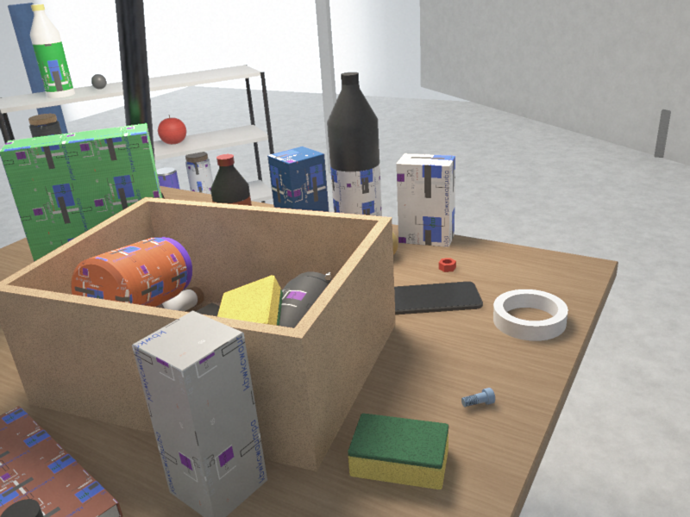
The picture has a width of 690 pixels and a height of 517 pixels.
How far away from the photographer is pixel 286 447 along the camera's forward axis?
670 mm

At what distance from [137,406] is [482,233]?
235.9 cm

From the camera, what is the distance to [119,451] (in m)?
0.717

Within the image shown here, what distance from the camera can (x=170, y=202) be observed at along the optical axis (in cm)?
94.9

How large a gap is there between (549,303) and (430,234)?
289 mm

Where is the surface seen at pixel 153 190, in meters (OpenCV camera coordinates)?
(-0.303, -0.107, 0.991)

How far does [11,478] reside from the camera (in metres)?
0.662

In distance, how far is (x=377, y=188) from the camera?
1106mm

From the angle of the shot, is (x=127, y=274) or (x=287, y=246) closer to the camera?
(x=127, y=274)

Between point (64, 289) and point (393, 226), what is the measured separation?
633mm

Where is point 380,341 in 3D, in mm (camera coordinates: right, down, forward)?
(49, 113, 854)

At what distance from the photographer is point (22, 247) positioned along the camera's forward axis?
1263mm

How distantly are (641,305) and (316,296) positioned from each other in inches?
72.27

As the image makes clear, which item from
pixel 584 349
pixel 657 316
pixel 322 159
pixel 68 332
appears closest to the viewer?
pixel 68 332

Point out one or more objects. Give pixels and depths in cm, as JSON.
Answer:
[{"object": "bolt", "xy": [479, 398], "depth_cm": 73.9}, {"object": "nut", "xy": [447, 264], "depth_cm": 104.8}, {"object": "sponge", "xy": [399, 451], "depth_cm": 64.1}, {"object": "jar", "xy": [135, 273], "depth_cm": 75.5}]

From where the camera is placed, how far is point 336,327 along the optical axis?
683 mm

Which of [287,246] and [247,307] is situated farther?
[287,246]

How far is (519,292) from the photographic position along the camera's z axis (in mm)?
931
